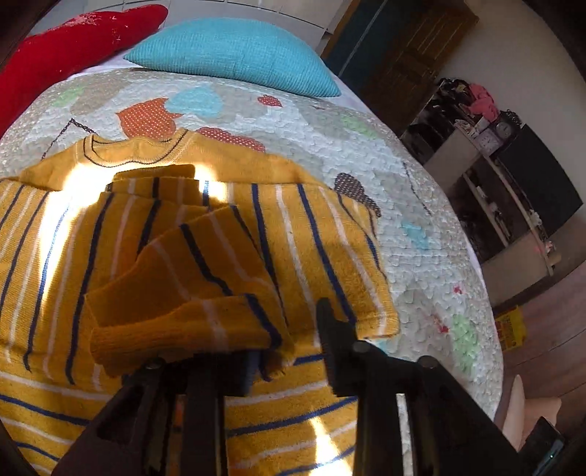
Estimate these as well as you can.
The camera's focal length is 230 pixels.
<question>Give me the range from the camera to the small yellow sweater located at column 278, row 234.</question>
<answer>approx. 17.5 centimeters</answer>
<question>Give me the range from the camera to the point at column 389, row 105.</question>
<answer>approx. 206.7 centimeters</answer>
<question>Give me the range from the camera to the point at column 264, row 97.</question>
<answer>approx. 32.5 centimeters</answer>
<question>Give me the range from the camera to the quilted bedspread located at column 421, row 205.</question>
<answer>approx. 33.7 centimeters</answer>
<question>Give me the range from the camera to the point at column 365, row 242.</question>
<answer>approx. 17.7 centimeters</answer>
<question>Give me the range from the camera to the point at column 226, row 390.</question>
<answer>approx. 6.4 centimeters</answer>
